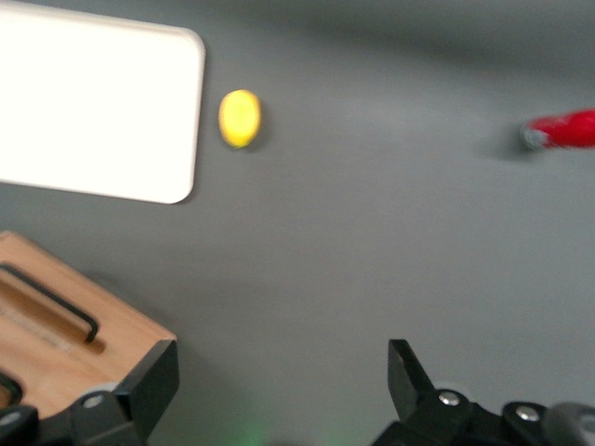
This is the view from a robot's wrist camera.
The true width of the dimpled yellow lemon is 6.3 centimetres.
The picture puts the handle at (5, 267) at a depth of 48.2 centimetres.
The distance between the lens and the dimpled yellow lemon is 53.2 centimetres.
